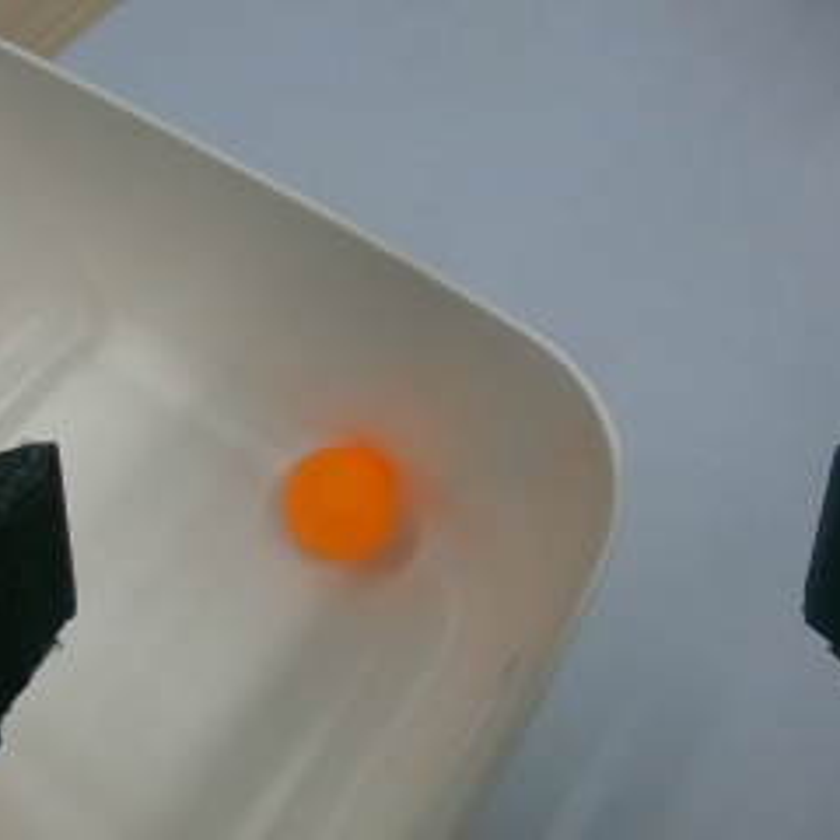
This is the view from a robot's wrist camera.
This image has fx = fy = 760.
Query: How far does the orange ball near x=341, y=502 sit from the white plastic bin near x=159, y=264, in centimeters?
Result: 10.0 centimeters
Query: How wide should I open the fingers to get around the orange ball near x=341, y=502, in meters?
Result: 0.040 meters
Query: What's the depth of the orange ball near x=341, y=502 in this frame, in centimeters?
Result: 26.3 centimeters
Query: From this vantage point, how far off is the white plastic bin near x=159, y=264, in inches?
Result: 9.9 inches
